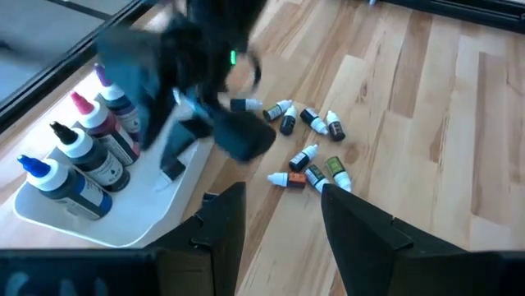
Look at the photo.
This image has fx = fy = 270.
Q1. What lateral offset separates the white cap at (75, 150) from the gripper's fingertips in inches? Count right as positive.
A1. -7.8

Q2. In gripper-forward terms, how far away is the dark food coloring bottle at (90, 156) from the tips in inches?
A2. 6.2

Q3. How much lateral travel brings the tool tip in line with the dark food coloring bottle at (90, 156) in inches? Use signs: + is right.
A3. -7.5

